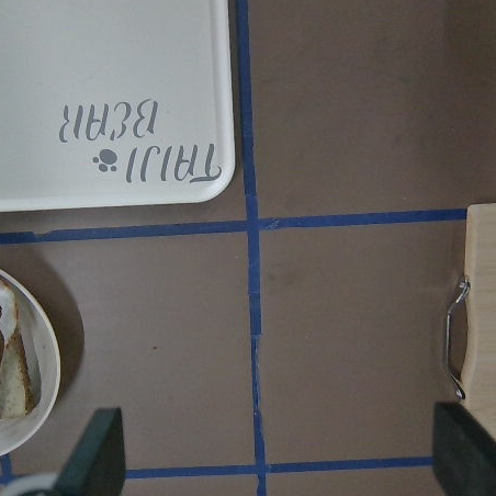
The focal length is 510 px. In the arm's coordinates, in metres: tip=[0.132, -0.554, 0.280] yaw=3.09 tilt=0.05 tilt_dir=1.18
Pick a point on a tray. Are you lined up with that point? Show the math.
Tray: pixel (45, 89)
Where the gripper would land: (257, 254)
Offset right in the image: about -0.172 m
Offset up in the image: about 0.141 m
Image right, in the arm's axes = (cos(yaw), sin(yaw)) = (cos(3.09), sin(3.09)) = (-0.999, 0.052)
Image up, in the arm's axes = (-sin(yaw), cos(yaw)) = (-0.052, -0.999)
Move = offset right * image right + offset up * image up = -0.172 * (-0.999, 0.052) + 0.141 * (-0.052, -0.999) = (0.164, -0.150) m
Goal = tip + move = (0.132, -0.554) + (0.164, -0.150) = (0.296, -0.704) m
Distance to move = sqrt(0.164^2 + (-0.150)^2) = 0.222 m
Lined up (within 0.02 m)? 0.222 >= 0.02, so no
